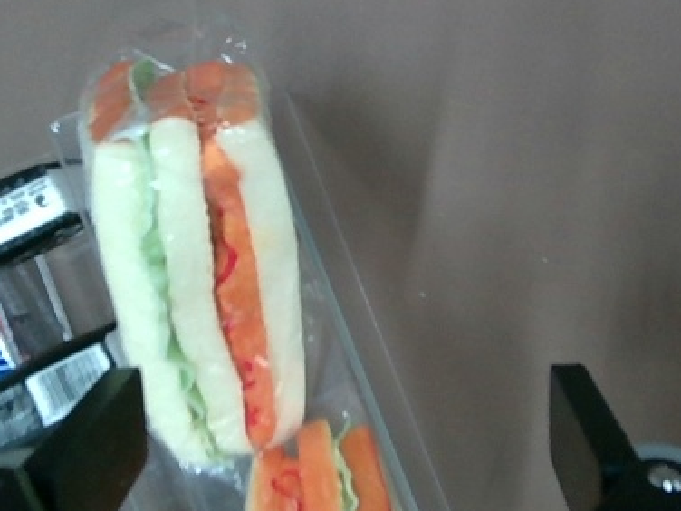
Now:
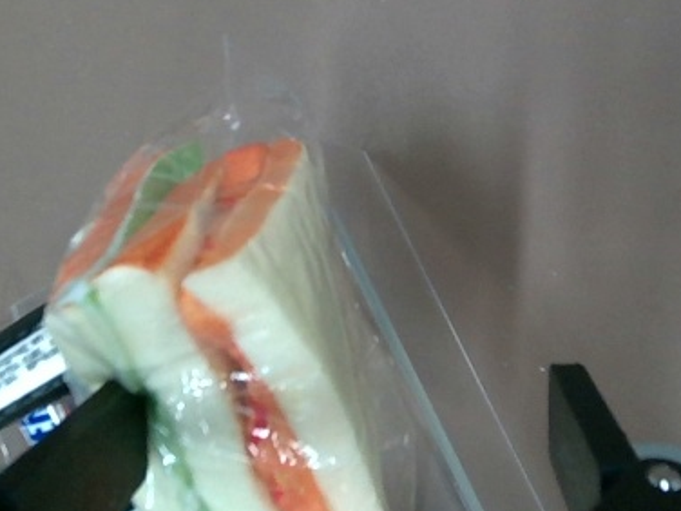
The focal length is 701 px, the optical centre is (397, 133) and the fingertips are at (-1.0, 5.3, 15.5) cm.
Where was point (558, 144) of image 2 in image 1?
[459, 107]
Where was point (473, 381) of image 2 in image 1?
[363, 300]
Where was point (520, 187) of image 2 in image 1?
[423, 141]
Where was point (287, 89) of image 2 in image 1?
[232, 22]
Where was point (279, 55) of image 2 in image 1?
out of view
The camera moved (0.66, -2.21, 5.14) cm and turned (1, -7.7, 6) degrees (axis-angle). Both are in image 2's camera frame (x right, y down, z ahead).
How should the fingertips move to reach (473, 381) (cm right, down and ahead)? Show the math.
Match in image 1: (363, 300)
Lens distortion: small
With the camera's turn undone = (363, 300) rotated by (-1, 7.7, -6) degrees = (476, 311)
Parallax in y = 311 - 381 = -70 px
Pixels from centre = 311 - 133 = 178 px
Depth = (focal length · move down - pixels from centre · move ahead) / parallax = (701 · (-2.21) - 178 · 5.14) / (-70) = (-1549.21 - 914.92) / (-70) = -2464.13 / (-70) = 35.2 cm
Right of the camera = (x - centre x) · depth / focal length = (473 - 397) · 35.2 / 701 = 3.8 cm
Down from the camera = (y - centre y) · depth / focal length = (381 - 133) · 35.2 / 701 = 12.5 cm
From the fingertips = (right, down, depth) - fingertips = (3.8, 12.5, 35.2) - (-1.0, 5.3, 15.5) = (4.8, 7.2, 19.7) cm
Between the fingers? no
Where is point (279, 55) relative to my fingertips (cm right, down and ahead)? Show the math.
Match in image 1: out of view, so can't triangulate
Depth ≈ 37.9 cm
Right of the camera = (x - centre x) · depth / focal length = (279 - 397) · 37.9 / 701 = -6.4 cm
Down from the camera = (y - centre y) · depth / focal length = (55 - 133) · 37.9 / 701 = -4.2 cm
From the fingertips = (right, down, depth) - fingertips = (-6.4, -4.2, 37.9) - (-1.0, 5.3, 15.5) = (-5.4, -9.5, 22.4) cm
Between the fingers? no
